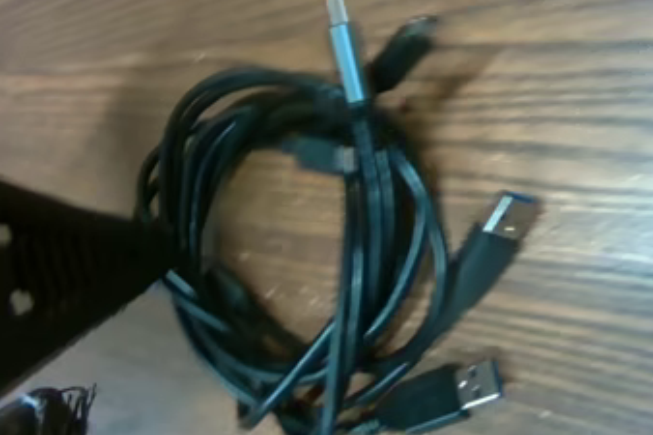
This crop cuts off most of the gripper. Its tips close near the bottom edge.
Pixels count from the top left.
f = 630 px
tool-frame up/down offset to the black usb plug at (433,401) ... 6.8 centimetres down
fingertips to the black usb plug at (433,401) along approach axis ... 7.9 centimetres
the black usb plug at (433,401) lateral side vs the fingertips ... right
